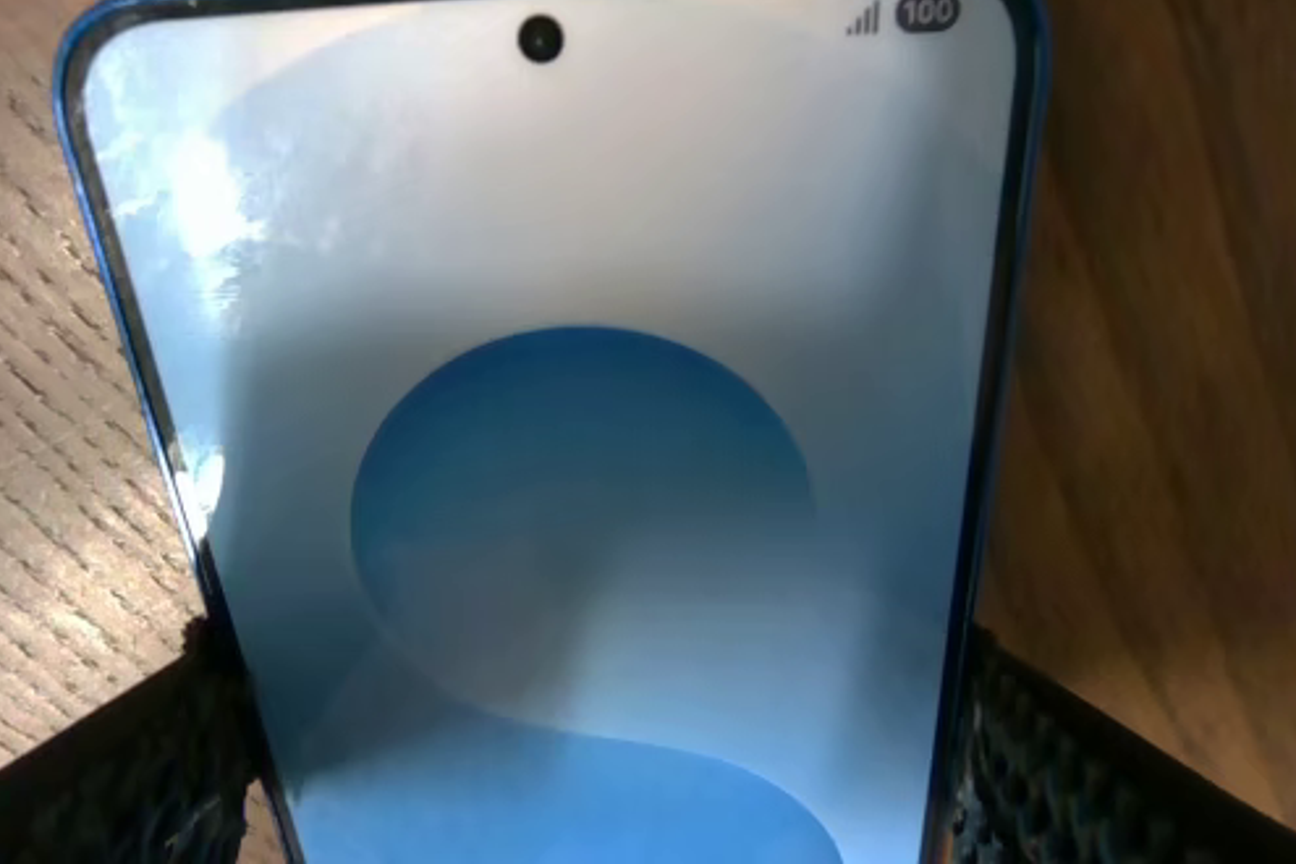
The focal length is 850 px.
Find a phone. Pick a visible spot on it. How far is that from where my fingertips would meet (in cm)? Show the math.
Where the fingertips would meet: at (594, 695), depth ≈ 9.5 cm
Phone: at (558, 223), depth ≈ 6.7 cm
Ahead = object depth - fingertip depth = 6.7 - 9.5 = -2.8 cm
Right of the fingertips ≈ -0.3 cm
Down from the fingertips ≈ -4.7 cm
Distance = sqrt(ahead^2 + right^2 + down^2) = sqrt((-2.8)^2 + (-0.3)^2 + (-4.7)^2) = 5.5 cm
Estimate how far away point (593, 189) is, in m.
0.066
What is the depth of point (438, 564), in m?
0.080
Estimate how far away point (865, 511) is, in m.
0.079
